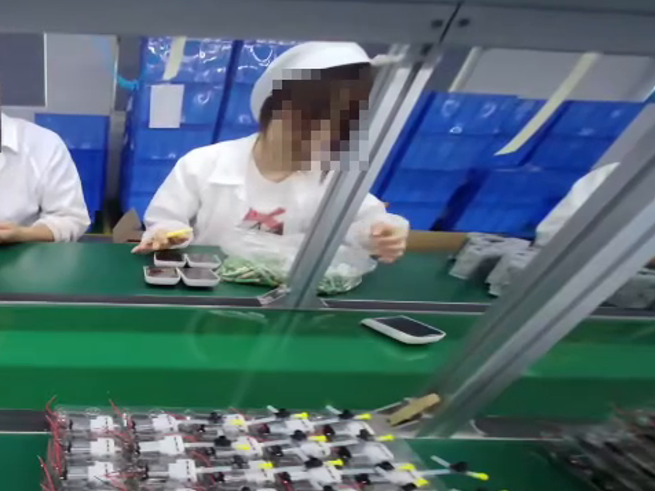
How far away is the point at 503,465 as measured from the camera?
0.551 meters

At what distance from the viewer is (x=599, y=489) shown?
1.660 feet

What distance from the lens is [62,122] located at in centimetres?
302.4

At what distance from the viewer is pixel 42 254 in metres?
1.092

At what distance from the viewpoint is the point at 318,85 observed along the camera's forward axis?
0.918m

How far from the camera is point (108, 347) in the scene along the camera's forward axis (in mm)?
1129

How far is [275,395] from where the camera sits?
3.145 feet

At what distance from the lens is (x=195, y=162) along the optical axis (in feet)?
3.544
